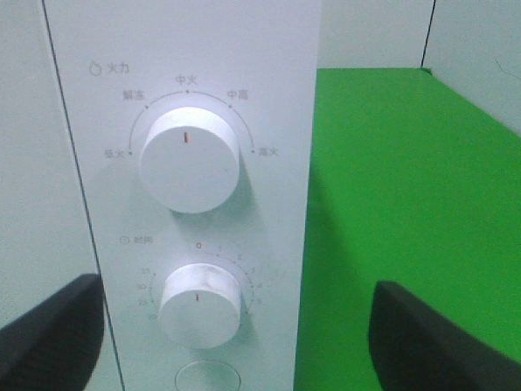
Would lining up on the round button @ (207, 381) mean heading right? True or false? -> False
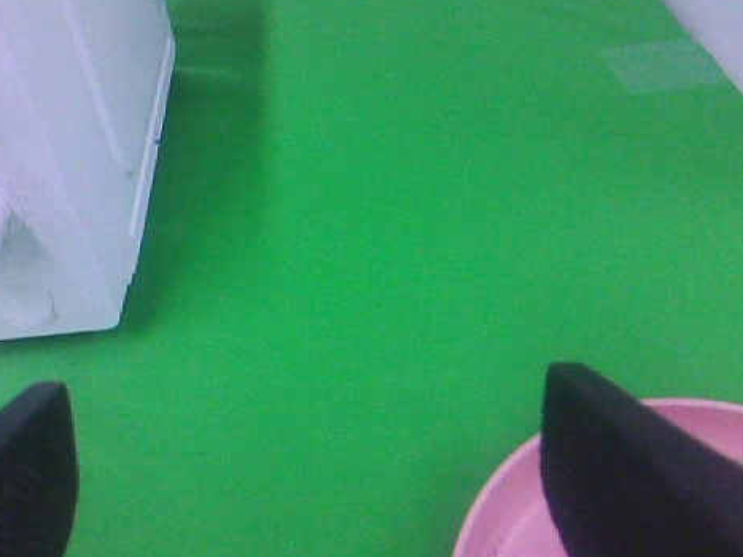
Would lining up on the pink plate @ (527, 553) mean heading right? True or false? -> True
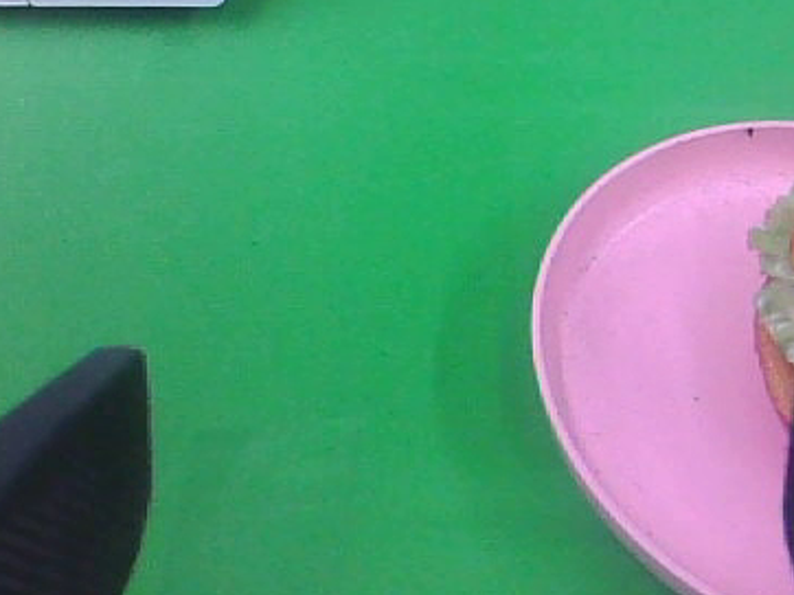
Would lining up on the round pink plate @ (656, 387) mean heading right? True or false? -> True
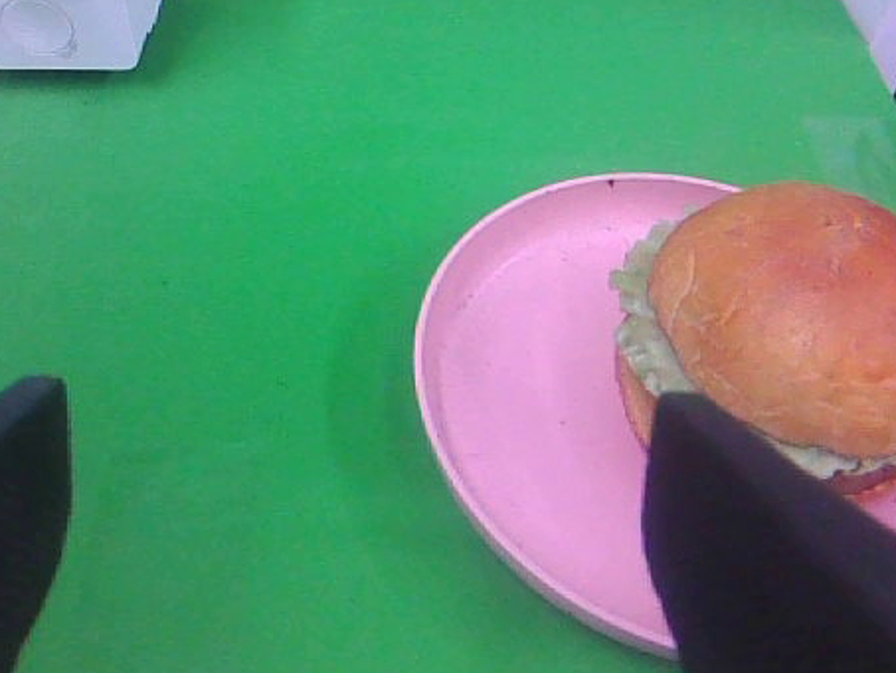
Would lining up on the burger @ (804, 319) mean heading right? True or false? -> True
